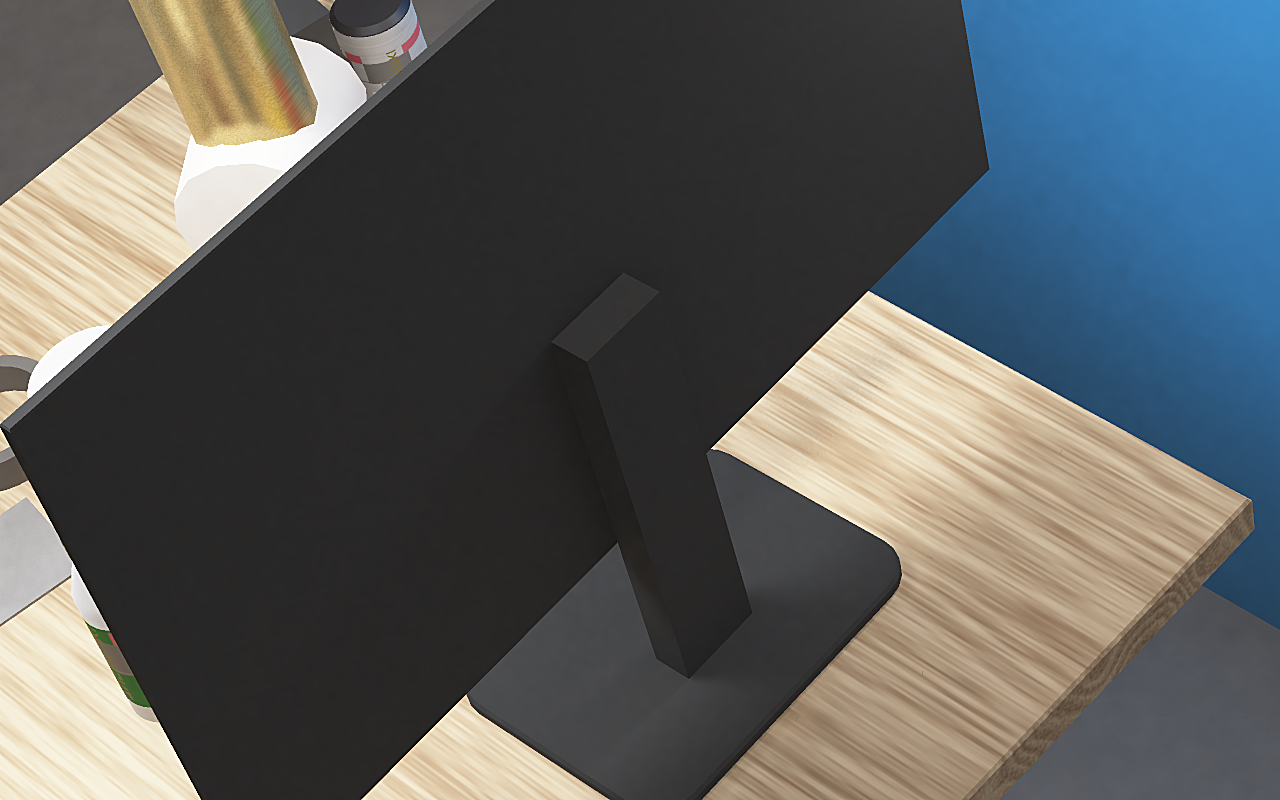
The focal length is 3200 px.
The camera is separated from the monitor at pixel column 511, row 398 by 1.60 m.
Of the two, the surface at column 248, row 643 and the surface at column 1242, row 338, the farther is the surface at column 1242, row 338.
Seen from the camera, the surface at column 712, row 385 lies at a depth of 1.73 m.
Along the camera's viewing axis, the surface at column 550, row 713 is 1.79 m out.
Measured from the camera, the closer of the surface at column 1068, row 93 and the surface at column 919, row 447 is the surface at column 919, row 447.
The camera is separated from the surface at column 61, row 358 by 1.89 m.
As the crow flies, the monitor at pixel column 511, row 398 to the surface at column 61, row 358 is 0.41 m.
